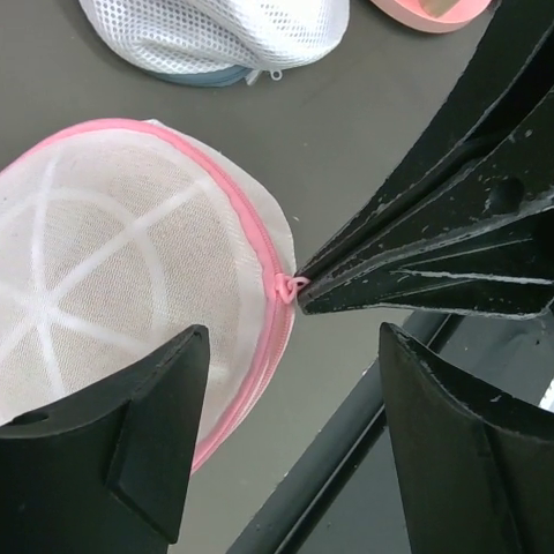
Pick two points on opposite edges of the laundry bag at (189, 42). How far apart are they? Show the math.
Physical size ≈ 15.8 cm
Opposite edges: (105, 42), (338, 42)
Apparent size = 338 - 105 = 233 px
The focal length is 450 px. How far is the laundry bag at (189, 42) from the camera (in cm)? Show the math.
Distance from the camera = focal length · physical size / apparent size = 450 · 15.8 / 233 = 30.5 cm
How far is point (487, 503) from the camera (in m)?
0.063
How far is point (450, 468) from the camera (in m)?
0.078
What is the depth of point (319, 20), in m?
0.298
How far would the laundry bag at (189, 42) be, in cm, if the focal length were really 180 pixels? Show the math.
Distance from the camera = focal length · physical size / apparent size = 180 · 15.8 / 233 = 12.2 cm
